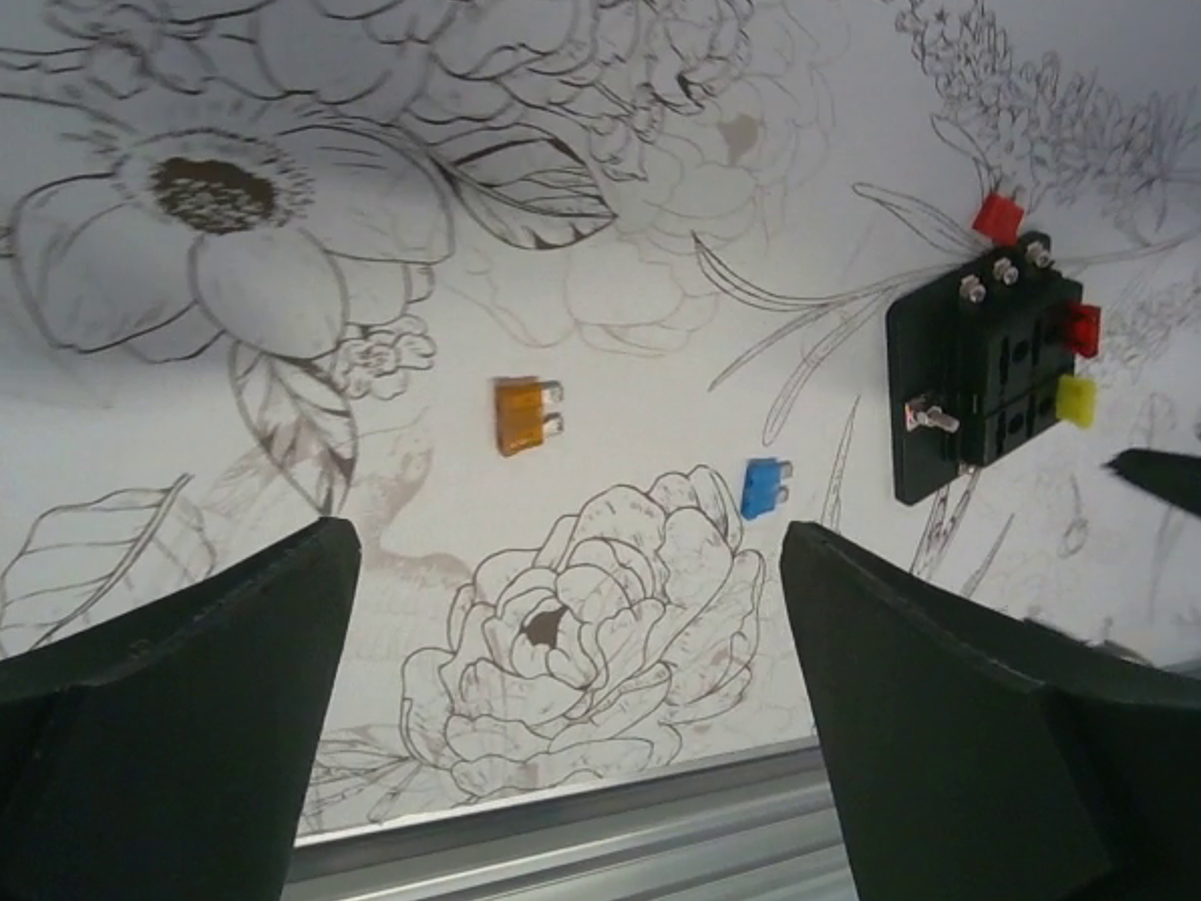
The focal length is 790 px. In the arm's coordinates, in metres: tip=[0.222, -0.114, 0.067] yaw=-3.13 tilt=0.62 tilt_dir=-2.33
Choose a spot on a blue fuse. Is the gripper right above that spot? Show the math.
Blue fuse: pixel (765, 487)
Spot straight below the gripper: (438, 413)
Error right in the image ≈ 0.107 m
Error up in the image ≈ -0.047 m
Image right, in the arm's axes = (cos(yaw), sin(yaw)) = (cos(-3.13), sin(-3.13)) = (-1.000, -0.012)
Image up, in the arm's axes = (-sin(yaw), cos(yaw)) = (0.012, -1.000)
Move = error right * image right + error up * image up = 0.107 * (-1.000, -0.012) + (-0.047) * (0.012, -1.000) = (-0.108, 0.046) m
Goal = tip + move = (0.222, -0.114) + (-0.108, 0.046) = (0.114, -0.068) m
Distance to move = sqrt((-0.108)^2 + 0.046^2) = 0.117 m
Lined up (within 0.02 m)? 0.117 >= 0.02, so no
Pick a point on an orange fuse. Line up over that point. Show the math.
Orange fuse: pixel (524, 415)
Spot straight below the gripper: (438, 413)
Error right in the image ≈ 0.022 m
Error up in the image ≈ -0.003 m
Image right, in the arm's axes = (cos(yaw), sin(yaw)) = (cos(-3.13), sin(-3.13)) = (-1.000, -0.012)
Image up, in the arm's axes = (-sin(yaw), cos(yaw)) = (0.012, -1.000)
Move = error right * image right + error up * image up = 0.022 * (-1.000, -0.012) + (-0.003) * (0.012, -1.000) = (-0.022, 0.003) m
Goal = tip + move = (0.222, -0.114) + (-0.022, 0.003) = (0.200, -0.111) m
Distance to move = sqrt((-0.022)^2 + 0.003^2) = 0.022 m
Lined up before the move (within 0.02 m)? 0.022 >= 0.02, so no
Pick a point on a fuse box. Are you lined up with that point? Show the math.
Fuse box: pixel (986, 389)
Spot straight below the gripper: (438, 413)
Error right in the image ≈ 0.183 m
Error up in the image ≈ -0.018 m (measured in the arm's xy plane; from this camera angle, the point appears above the landing spot)
Image right, in the arm's axes = (cos(yaw), sin(yaw)) = (cos(-3.13), sin(-3.13)) = (-1.000, -0.012)
Image up, in the arm's axes = (-sin(yaw), cos(yaw)) = (0.012, -1.000)
Move = error right * image right + error up * image up = 0.183 * (-1.000, -0.012) + (-0.018) * (0.012, -1.000) = (-0.183, 0.016) m
Goal = tip + move = (0.222, -0.114) + (-0.183, 0.016) = (0.039, -0.098) m
Distance to move = sqrt((-0.183)^2 + 0.016^2) = 0.184 m
Lined up (within 0.02 m)? 0.184 >= 0.02, so no
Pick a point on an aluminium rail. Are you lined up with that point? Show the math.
Aluminium rail: pixel (594, 841)
Spot straight below the gripper: (438, 413)
Error right in the image ≈ 0.048 m
Error up in the image ≈ -0.194 m
Image right, in the arm's axes = (cos(yaw), sin(yaw)) = (cos(-3.13), sin(-3.13)) = (-1.000, -0.012)
Image up, in the arm's axes = (-sin(yaw), cos(yaw)) = (0.012, -1.000)
Move = error right * image right + error up * image up = 0.048 * (-1.000, -0.012) + (-0.194) * (0.012, -1.000) = (-0.050, 0.193) m
Goal = tip + move = (0.222, -0.114) + (-0.050, 0.193) = (0.172, 0.079) m
Distance to move = sqrt((-0.050)^2 + 0.193^2) = 0.199 m
Lined up (within 0.02 m)? 0.199 >= 0.02, so no
